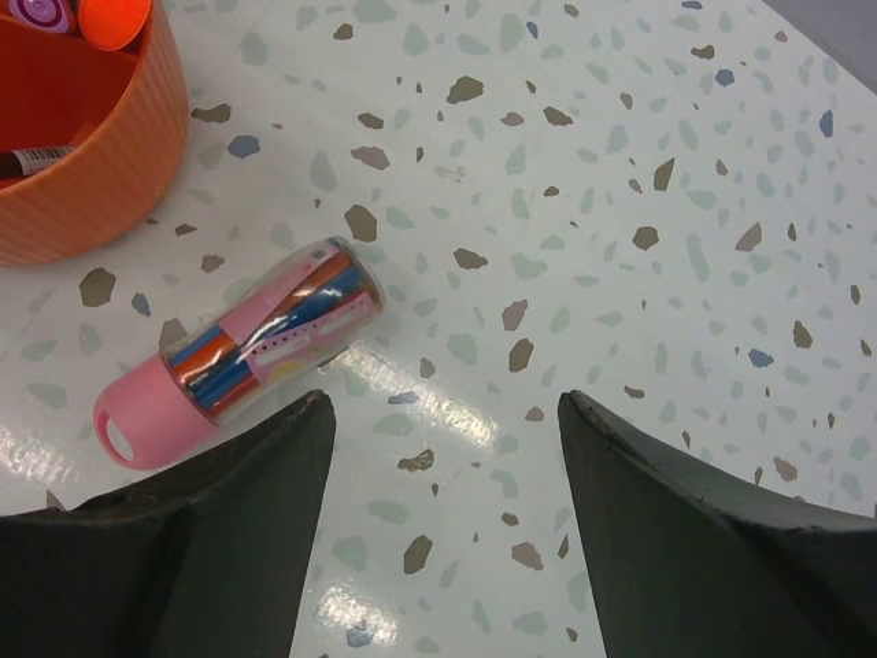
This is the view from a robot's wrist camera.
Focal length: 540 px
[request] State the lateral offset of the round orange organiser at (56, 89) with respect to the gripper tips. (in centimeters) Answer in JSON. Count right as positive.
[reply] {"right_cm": -14.6}
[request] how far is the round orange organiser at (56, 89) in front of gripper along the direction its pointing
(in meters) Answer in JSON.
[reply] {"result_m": 0.117}
